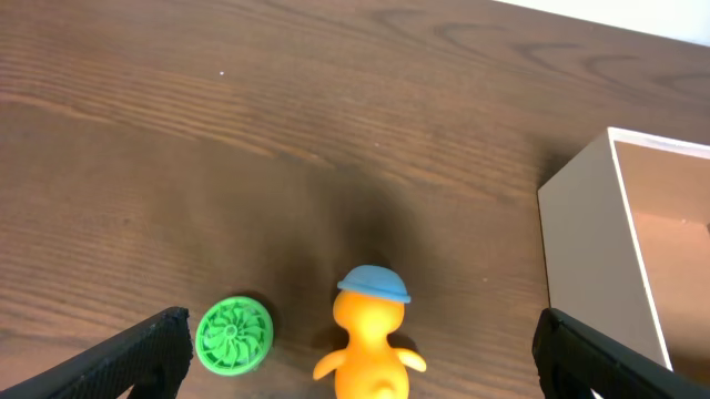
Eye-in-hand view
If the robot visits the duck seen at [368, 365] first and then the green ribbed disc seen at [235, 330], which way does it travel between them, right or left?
left

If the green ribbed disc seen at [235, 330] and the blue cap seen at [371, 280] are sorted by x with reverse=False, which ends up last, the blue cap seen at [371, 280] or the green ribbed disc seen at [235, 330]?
the blue cap

